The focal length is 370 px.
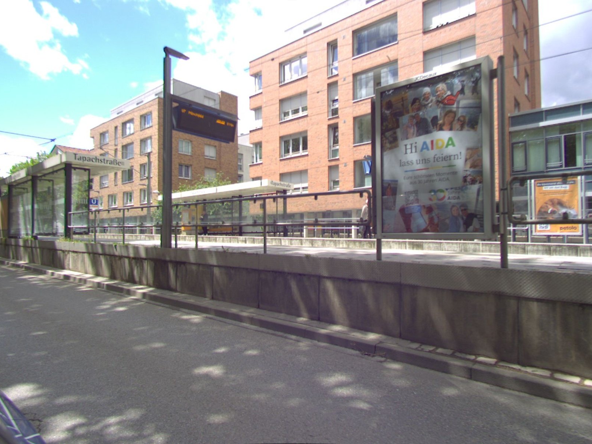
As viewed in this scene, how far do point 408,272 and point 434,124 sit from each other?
5.39 feet

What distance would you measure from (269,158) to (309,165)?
413 cm

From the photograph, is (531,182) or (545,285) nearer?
(545,285)

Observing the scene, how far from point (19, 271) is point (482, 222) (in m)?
14.7

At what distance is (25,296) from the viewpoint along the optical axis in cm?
806

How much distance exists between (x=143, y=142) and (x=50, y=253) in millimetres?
32840

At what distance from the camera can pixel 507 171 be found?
370 cm

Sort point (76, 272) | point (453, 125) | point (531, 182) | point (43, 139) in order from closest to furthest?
point (531, 182), point (453, 125), point (76, 272), point (43, 139)

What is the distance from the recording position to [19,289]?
29.9ft

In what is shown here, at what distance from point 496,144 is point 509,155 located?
6.6 inches

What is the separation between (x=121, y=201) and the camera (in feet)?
148

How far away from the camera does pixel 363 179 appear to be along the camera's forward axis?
24.4 meters

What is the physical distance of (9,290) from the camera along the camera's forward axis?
29.0ft

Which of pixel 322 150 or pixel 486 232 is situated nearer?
pixel 486 232

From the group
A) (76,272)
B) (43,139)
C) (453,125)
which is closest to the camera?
(453,125)

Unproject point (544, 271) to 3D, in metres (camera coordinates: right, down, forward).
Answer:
(2.44, 0.47, 3.63)

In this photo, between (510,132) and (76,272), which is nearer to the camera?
(510,132)

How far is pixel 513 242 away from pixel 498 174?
2.26ft

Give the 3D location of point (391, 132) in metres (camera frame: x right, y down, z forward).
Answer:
(1.17, -1.06, 4.52)

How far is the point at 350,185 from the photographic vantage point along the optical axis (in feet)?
77.9

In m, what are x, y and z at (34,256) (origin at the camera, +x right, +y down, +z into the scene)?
(-9.61, 1.22, 13.53)

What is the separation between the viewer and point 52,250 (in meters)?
12.2

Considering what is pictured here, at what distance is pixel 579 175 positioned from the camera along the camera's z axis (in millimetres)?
3329
